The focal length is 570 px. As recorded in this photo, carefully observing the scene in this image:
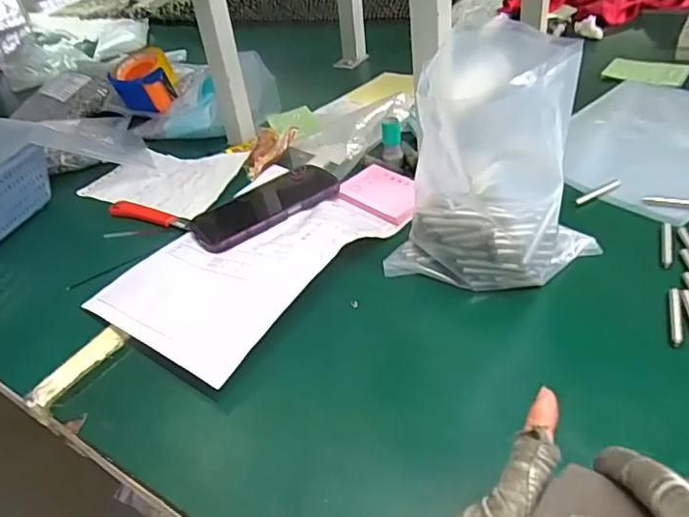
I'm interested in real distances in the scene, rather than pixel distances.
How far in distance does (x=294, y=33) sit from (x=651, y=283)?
117.5 centimetres

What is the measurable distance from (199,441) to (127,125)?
2.304 ft

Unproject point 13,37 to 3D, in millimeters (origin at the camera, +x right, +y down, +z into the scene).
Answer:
(-987, -659, 1578)

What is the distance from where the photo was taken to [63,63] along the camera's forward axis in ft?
4.609

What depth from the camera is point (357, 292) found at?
525 millimetres

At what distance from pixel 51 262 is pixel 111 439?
41.8 centimetres

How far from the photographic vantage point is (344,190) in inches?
25.74

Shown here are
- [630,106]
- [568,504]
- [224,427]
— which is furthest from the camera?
[630,106]

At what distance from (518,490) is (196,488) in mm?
249

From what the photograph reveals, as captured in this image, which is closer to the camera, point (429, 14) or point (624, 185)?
point (429, 14)

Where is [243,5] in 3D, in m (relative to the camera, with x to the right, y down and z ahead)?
(-0.259, -0.648, 1.403)

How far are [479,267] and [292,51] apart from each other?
1.056 meters

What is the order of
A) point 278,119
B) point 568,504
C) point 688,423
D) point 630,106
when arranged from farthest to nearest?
point 278,119
point 630,106
point 688,423
point 568,504

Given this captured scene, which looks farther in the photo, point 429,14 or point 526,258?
point 429,14

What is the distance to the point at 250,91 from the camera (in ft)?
2.784

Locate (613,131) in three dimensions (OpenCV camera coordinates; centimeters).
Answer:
(31.9, -15.3, 70.3)

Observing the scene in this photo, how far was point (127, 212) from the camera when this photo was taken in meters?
0.712

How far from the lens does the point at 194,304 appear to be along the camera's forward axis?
21.45 inches

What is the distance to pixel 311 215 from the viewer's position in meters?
0.618

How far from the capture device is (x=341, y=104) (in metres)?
0.870

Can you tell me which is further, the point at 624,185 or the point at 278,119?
the point at 278,119

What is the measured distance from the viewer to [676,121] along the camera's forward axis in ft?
2.308

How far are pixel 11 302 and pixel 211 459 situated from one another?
1.420 feet
